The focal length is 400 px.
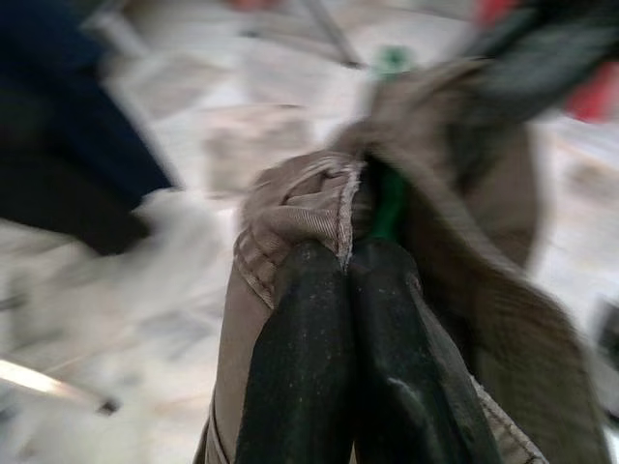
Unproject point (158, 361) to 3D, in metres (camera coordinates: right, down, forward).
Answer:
(-0.341, 0.287, 0.854)

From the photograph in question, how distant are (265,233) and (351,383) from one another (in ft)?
0.189

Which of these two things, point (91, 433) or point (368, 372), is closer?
point (368, 372)

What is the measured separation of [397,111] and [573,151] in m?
0.960

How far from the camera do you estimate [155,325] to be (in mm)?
886

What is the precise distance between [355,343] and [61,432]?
3.405 feet

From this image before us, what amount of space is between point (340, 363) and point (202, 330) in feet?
2.839

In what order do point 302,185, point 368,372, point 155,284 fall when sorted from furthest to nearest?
point 155,284 > point 302,185 > point 368,372

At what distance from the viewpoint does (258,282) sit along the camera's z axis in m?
0.108

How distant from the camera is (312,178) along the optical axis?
0.114m

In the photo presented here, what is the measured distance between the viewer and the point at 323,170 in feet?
0.372

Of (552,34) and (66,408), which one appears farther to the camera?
(66,408)

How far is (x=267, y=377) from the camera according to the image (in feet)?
0.186

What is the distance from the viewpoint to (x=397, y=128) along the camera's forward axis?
0.375 ft

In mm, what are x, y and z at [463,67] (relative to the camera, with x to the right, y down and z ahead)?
(52, -56, 132)

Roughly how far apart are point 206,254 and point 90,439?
457mm

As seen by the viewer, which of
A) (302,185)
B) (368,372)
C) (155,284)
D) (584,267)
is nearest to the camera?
(368,372)

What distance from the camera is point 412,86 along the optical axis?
0.413 ft

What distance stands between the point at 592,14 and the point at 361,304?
0.403 feet

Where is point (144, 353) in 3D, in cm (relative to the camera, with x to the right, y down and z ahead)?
(-37.6, 27.4, 86.6)

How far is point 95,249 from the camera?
835mm

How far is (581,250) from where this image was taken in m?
0.797

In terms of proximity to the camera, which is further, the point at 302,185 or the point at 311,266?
the point at 302,185
